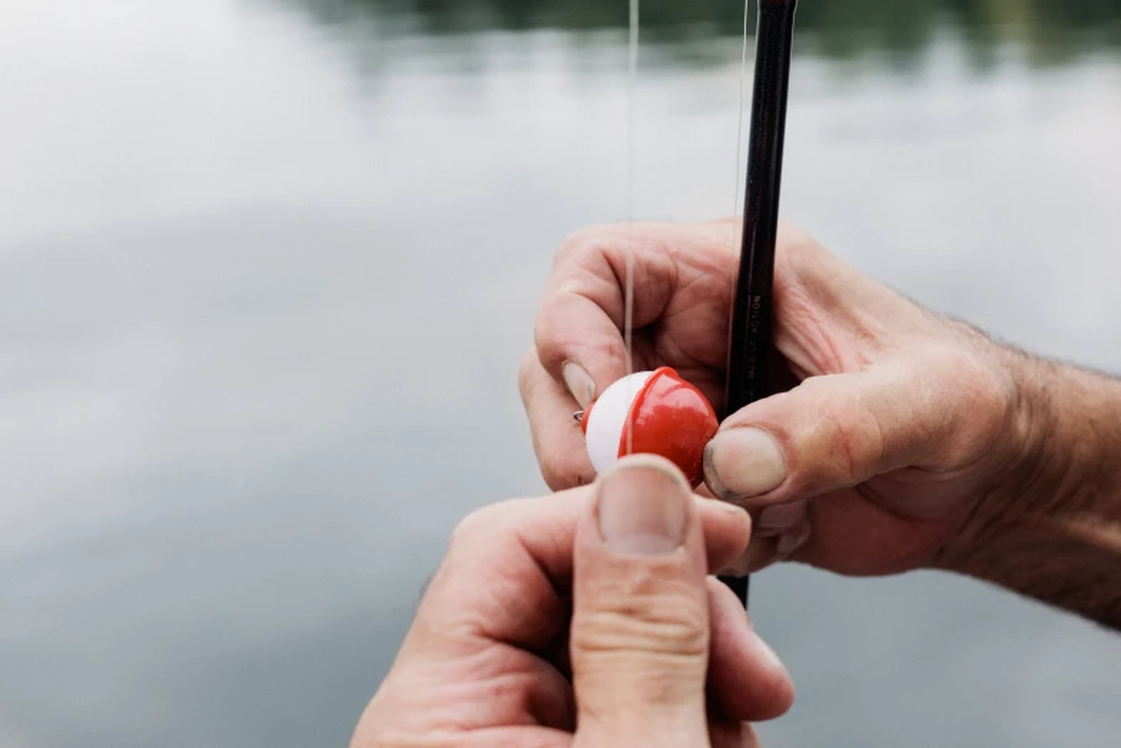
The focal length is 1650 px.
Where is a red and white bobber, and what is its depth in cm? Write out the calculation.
Location: (650, 422)
Opposite edges: (580, 420), (717, 423)
Span in pixels = sqrt((717 - 580)^2 + (423 - 420)^2) = 137 px
True span: about 3.1 cm
Depth = focal length * true span / span in pixels = 1650 * 3.1 / 137 = 37.3 cm
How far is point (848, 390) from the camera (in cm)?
39.2
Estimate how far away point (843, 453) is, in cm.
38.8
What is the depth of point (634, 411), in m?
0.367
